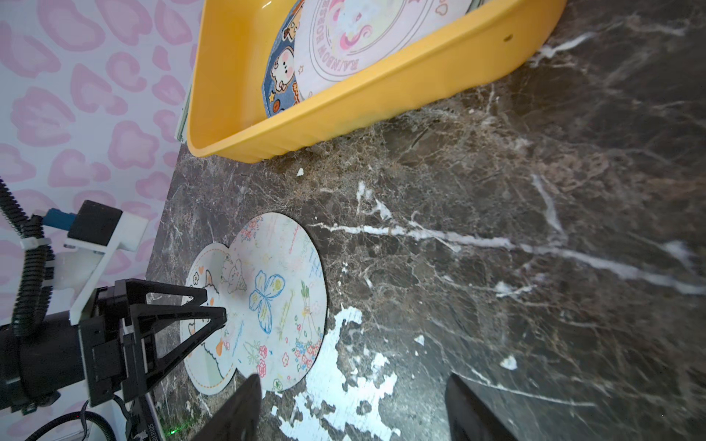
- Which way must the blue coaster seen at 280,90 move to reach the yellow storage box seen at 476,49, left or right?
- right
- Can you tell me whether the gripper should move up or down in the image to get closer to the blue coaster seen at 280,90?
- up
- The blue coaster seen at 280,90 is where the yellow storage box seen at 476,49 needs to go. Does it have to move closer to the camera or farther from the camera?
- farther
